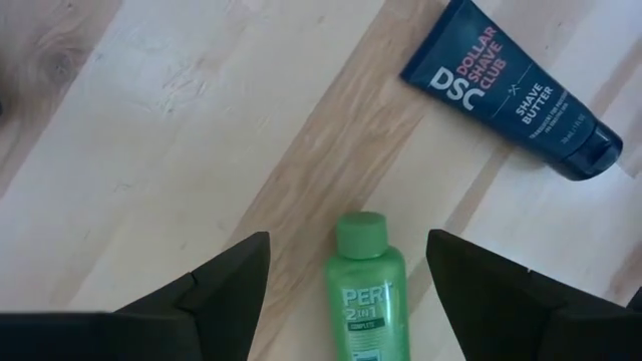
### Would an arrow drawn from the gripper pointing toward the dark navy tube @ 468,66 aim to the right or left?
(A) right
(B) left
A

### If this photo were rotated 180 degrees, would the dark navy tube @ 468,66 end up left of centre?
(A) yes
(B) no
A

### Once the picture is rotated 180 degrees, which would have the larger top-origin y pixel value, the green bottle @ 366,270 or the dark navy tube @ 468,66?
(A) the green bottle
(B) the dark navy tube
B

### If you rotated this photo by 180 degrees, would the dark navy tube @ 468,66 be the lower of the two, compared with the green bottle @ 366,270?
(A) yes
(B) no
A

